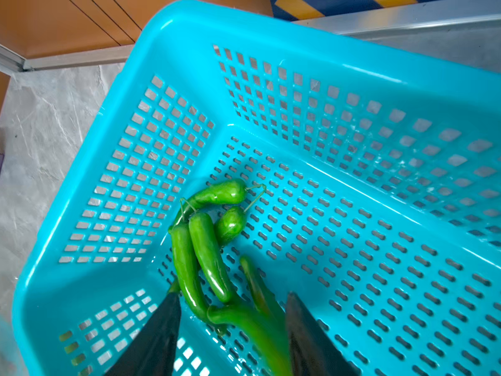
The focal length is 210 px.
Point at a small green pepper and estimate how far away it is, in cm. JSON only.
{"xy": [207, 248], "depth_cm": 18.2}
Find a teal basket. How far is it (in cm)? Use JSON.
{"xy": [386, 141], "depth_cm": 11.8}
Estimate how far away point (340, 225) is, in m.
0.18
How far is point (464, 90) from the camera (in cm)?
8.0
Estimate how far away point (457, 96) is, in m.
0.08
